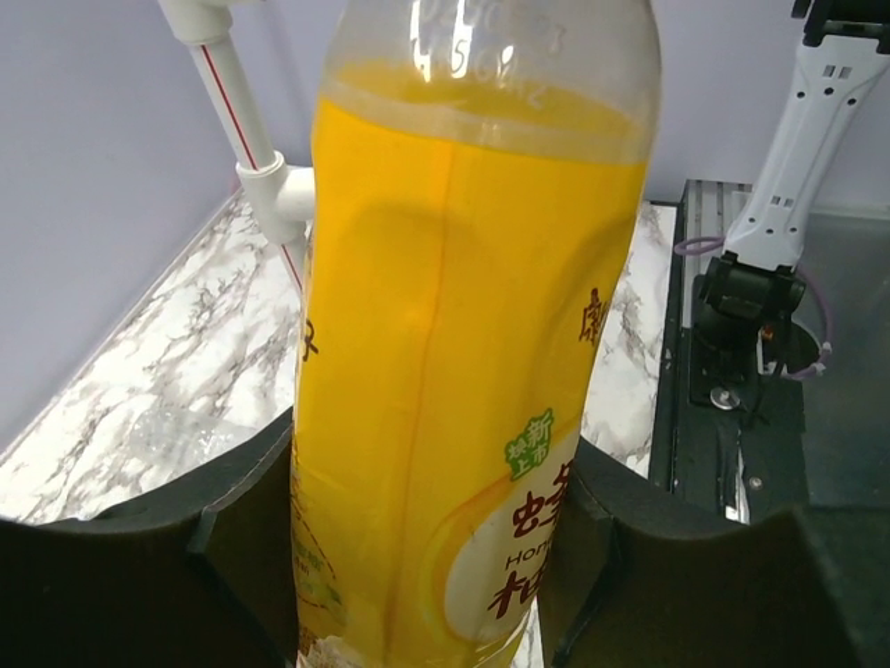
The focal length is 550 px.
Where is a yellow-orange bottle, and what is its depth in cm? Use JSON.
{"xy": [487, 125], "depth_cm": 5.9}
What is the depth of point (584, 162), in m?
0.063
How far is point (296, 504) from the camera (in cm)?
9.2
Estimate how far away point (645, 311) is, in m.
0.684
